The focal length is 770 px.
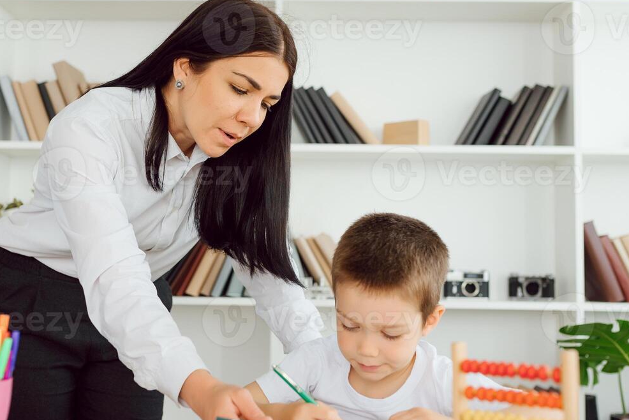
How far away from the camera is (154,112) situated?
55.5 inches

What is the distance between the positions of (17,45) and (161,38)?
0.59 metres

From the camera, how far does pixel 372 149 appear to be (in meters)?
2.81

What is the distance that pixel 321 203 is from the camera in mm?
3127

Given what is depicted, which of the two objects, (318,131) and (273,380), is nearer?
(273,380)

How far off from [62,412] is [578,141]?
2.10 metres

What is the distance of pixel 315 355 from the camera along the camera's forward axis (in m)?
1.44

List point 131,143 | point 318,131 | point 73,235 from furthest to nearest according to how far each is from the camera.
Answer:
point 318,131 → point 131,143 → point 73,235

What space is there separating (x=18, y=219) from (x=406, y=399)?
2.73 ft

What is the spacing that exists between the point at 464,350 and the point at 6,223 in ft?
3.40

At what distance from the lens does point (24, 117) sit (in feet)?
9.39

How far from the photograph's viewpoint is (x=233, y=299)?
284 cm

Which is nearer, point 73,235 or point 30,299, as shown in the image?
point 73,235

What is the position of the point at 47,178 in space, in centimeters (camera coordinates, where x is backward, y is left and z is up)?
(-140, 50, 6)

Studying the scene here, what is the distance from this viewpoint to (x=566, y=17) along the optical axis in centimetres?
295

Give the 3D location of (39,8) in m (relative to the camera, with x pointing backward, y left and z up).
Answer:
(-2.93, 1.08, 0.79)

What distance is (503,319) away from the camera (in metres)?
3.15

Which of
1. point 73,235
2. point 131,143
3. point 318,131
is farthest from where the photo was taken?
point 318,131

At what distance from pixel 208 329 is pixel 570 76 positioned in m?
1.73

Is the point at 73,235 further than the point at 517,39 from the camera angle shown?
No

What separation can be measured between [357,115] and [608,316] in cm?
125

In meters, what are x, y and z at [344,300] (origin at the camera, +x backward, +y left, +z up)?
(-1.37, -0.05, -0.16)

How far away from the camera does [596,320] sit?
3017 millimetres
